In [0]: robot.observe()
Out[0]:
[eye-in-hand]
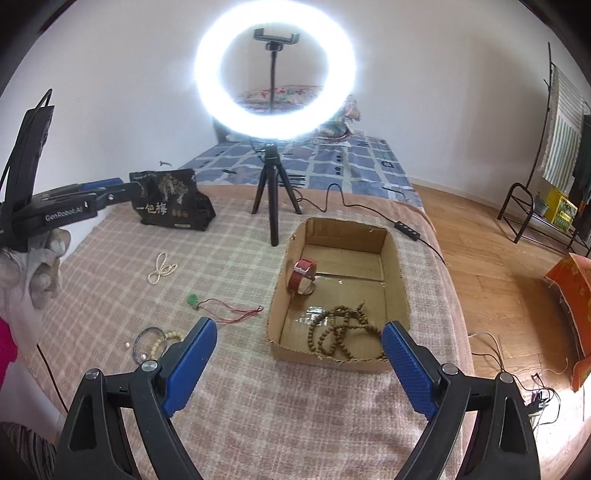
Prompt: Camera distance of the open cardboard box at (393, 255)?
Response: Depth: 36.1 centimetres.

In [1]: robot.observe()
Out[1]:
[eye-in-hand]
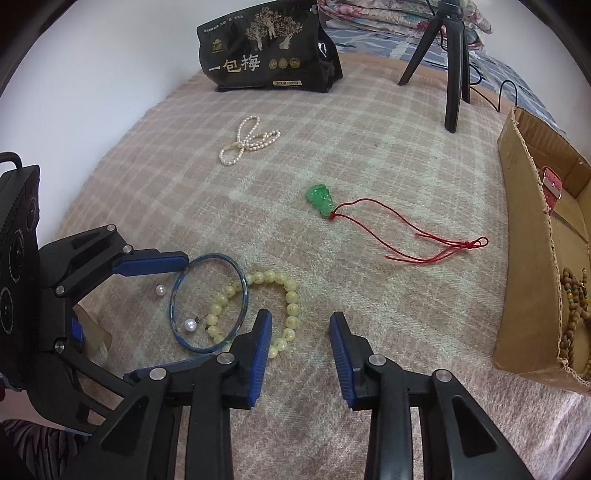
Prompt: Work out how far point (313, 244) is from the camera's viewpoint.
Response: 15.1 centimetres, roughly.

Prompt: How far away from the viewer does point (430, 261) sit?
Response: I'd estimate 12.9 centimetres.

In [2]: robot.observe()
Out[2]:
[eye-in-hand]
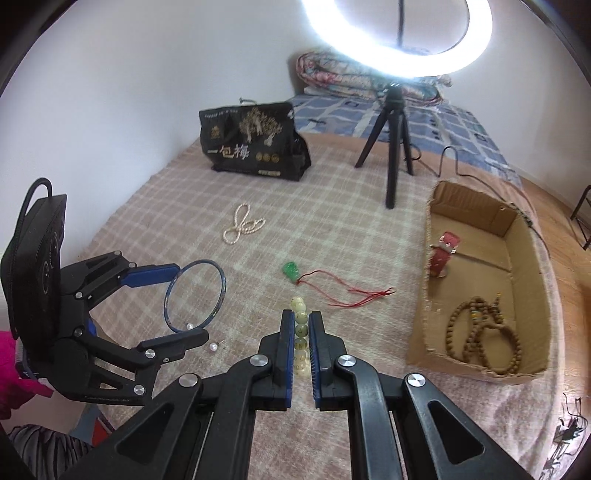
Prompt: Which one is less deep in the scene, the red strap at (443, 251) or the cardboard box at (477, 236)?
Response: Closer: the red strap

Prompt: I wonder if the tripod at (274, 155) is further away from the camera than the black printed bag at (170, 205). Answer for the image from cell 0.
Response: No.

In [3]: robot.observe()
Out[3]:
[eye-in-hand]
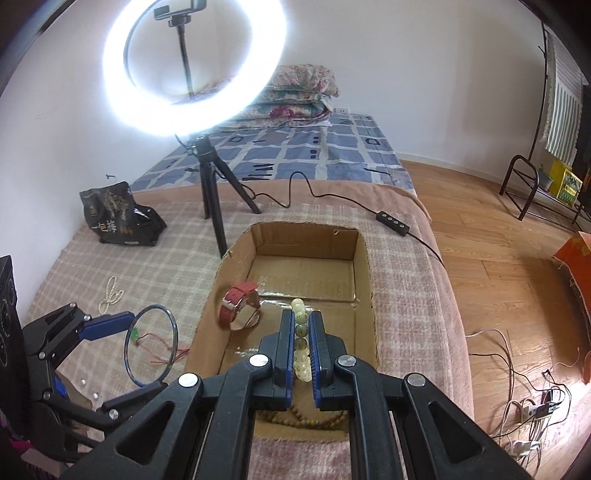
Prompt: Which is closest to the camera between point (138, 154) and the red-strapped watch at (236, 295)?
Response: The red-strapped watch at (236, 295), I think.

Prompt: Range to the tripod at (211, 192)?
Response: The tripod at (211, 192) sits about 33.6 centimetres away.

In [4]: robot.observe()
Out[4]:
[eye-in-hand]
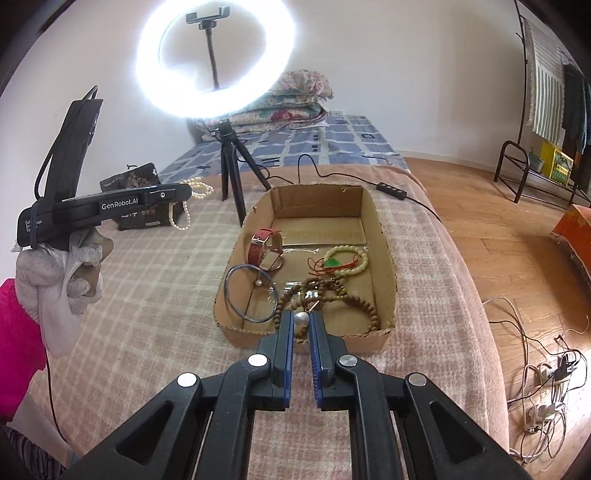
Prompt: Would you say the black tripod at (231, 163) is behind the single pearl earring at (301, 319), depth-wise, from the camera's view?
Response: Yes.

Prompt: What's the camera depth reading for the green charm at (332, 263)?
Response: It's roughly 30.8 centimetres from the lens.

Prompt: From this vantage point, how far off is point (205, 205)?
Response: Somewhere near 49.0 centimetres.

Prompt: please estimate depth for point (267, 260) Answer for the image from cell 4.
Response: Roughly 32.2 centimetres from the viewpoint.

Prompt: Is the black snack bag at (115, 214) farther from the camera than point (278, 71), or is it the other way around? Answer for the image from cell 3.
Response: Point (278, 71), it's more distant.

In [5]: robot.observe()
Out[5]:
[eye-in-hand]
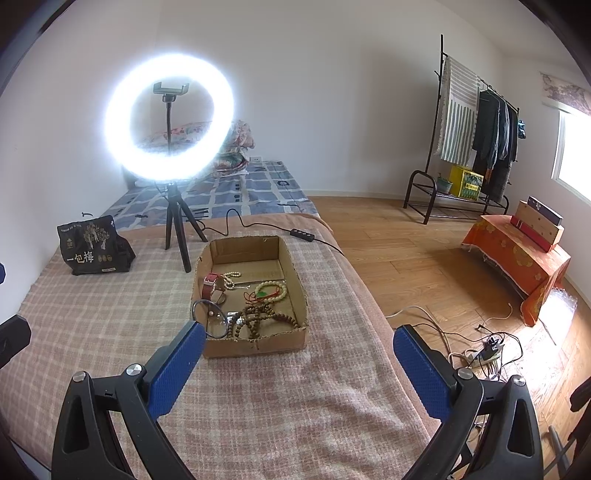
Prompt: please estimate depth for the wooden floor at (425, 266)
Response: About 112.9 centimetres from the camera.

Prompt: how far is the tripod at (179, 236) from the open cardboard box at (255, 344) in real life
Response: It's about 32.4 centimetres.

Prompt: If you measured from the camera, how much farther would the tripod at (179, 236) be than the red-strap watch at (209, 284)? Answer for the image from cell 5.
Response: Roughly 10.3 centimetres.

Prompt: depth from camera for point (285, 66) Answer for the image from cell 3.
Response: Roughly 77.5 centimetres from the viewpoint.

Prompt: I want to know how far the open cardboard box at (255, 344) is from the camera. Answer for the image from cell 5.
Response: Roughly 28.8 centimetres.

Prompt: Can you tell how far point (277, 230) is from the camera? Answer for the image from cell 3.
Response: 33.0 centimetres from the camera.

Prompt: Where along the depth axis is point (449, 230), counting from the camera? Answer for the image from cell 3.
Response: Point (449, 230) sits about 89.0 centimetres away.

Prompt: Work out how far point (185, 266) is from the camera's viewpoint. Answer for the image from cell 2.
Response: It's roughly 29.4 centimetres from the lens.

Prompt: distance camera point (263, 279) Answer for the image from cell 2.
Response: Roughly 27.8 centimetres.

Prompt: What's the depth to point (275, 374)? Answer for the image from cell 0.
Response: It's 26.9 centimetres away.

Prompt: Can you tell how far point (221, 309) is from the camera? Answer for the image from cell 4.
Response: About 21.3 centimetres from the camera.

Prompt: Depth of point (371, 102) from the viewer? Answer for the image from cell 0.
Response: I'd estimate 126.2 centimetres.

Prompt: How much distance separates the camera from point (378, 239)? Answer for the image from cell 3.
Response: The camera is 38.1 centimetres from point (378, 239).

